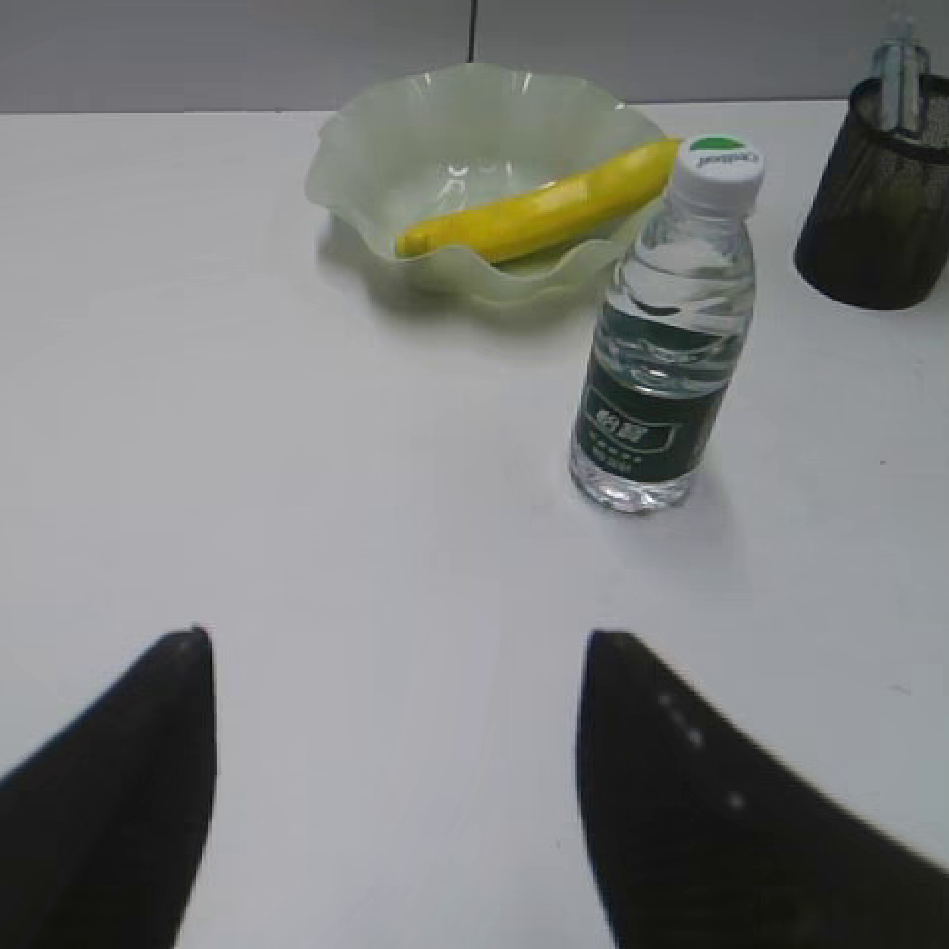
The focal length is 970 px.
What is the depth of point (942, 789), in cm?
36.0
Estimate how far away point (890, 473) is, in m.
0.464
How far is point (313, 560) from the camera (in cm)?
43.0
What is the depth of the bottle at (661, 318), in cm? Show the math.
Actual size ~ 5.5 cm
Edges: (603, 301), (743, 344)
Size in pixels = sqrt((743 - 603)**2 + (344 - 301)**2) = 146 px
Depth = focal length * actual size / size in pixels = 970 * 5.5 / 146 = 36.5 cm
